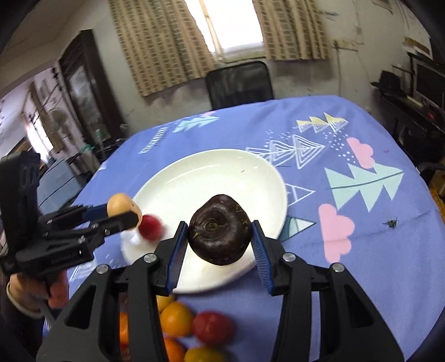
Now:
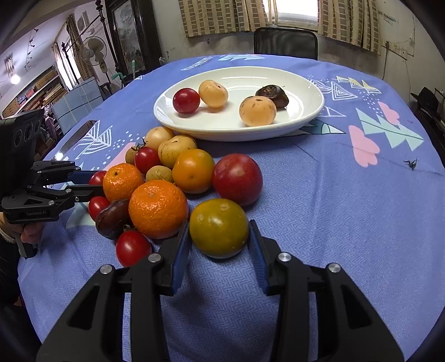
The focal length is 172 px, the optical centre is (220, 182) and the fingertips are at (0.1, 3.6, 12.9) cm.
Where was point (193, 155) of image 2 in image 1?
[173, 312]
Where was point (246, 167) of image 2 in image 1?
[219, 325]
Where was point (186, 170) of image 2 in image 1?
[170, 326]
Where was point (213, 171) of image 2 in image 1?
[192, 323]
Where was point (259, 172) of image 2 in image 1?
[232, 324]
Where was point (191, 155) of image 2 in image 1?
[172, 312]
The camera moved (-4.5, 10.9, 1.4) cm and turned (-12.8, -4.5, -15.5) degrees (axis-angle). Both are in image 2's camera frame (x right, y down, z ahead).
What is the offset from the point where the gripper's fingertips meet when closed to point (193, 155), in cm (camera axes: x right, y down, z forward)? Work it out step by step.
In image 1: (173, 312)
Lens distortion: too large to triangulate
Depth ≈ 14.2 cm
Right of the camera = (x − centre x) × depth / focal length = (193 − 220) × 14.2 / 172 = -2.2 cm
Down from the camera = (y − centre y) × depth / focal length = (155 − 182) × 14.2 / 172 = -2.2 cm
Offset = (right, down, depth) − fingertips = (-2.2, -2.2, 14.2) − (0.1, 3.6, 12.9) = (-2.3, -5.8, 1.3) cm
Would the fingertips close on that exact spot? no
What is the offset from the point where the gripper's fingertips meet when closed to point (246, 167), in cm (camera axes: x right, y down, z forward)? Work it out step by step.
In image 1: (219, 325)
Lens distortion: too large to triangulate
Depth ≈ 12.1 cm
Right of the camera = (x − centre x) × depth / focal length = (246 − 220) × 12.1 / 172 = 1.8 cm
Down from the camera = (y − centre y) × depth / focal length = (167 − 182) × 12.1 / 172 = -1.1 cm
Offset = (right, down, depth) − fingertips = (1.8, -1.1, 12.1) − (0.1, 3.6, 12.9) = (1.7, -4.7, -0.8) cm
Would the fingertips close on that exact spot? no
